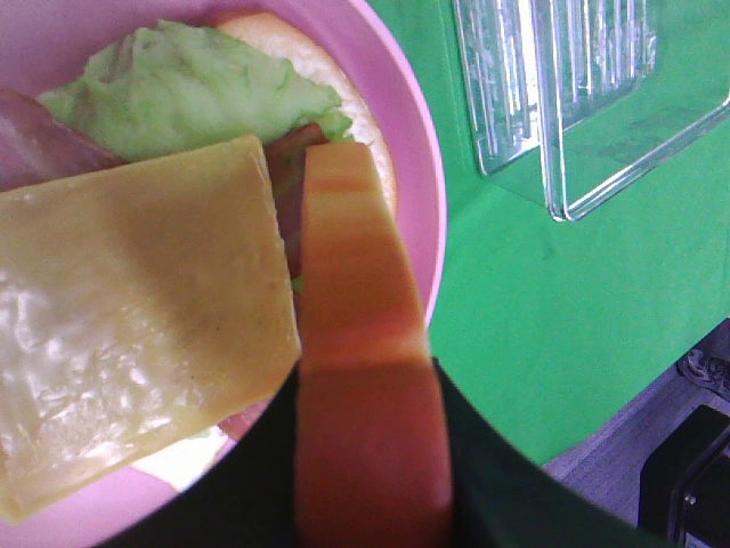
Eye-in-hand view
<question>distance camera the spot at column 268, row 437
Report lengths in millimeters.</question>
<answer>85mm, roughly.</answer>
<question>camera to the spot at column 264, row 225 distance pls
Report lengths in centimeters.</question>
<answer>It's 15.5cm away.</answer>
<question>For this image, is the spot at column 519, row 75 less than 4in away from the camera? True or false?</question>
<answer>False.</answer>
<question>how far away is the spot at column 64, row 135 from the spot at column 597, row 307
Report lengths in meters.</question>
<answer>Around 0.311m, point to point.</answer>
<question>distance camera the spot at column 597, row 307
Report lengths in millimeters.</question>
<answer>It's roughly 349mm from the lens.</answer>
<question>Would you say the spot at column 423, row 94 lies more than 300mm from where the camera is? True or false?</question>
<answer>False.</answer>
